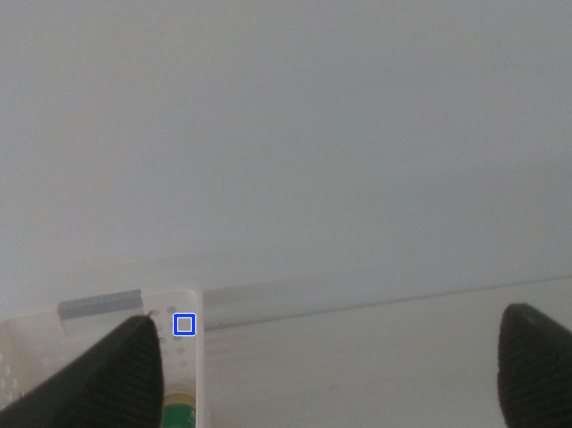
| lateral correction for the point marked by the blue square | Left. |
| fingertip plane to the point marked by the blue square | 0.351 m. |
